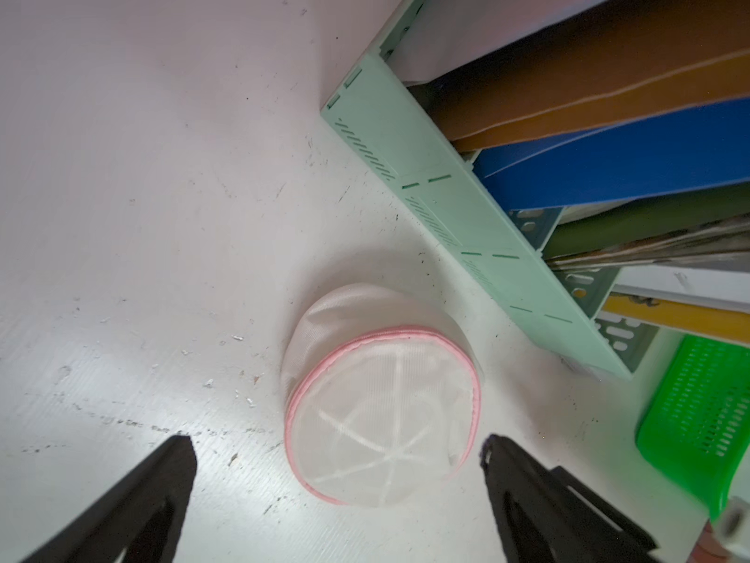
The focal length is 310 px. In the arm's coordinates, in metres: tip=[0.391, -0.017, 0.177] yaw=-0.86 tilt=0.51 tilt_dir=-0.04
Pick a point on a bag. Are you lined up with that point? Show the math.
Bag: pixel (382, 414)
Spot straight below the gripper: (264, 324)
Gap right in the image ~ 0.072 m
Gap up in the image ~ -0.054 m
Image right, in the arm's axes = (cos(yaw), sin(yaw)) = (cos(-0.86), sin(-0.86)) = (0.652, -0.758)
Image up, in the arm's axes = (-sin(yaw), cos(yaw)) = (0.758, 0.652)
Move = gap right * image right + gap up * image up = 0.072 * (0.652, -0.758) + (-0.054) * (0.758, 0.652) = (0.006, -0.090) m
Target = tip + move = (0.391, -0.017) + (0.006, -0.090) = (0.397, -0.107) m
Distance to move = sqrt(0.006**2 + (-0.090)**2) = 0.090 m
Lined up (within 0.02 m)? 0.090 >= 0.02, so no
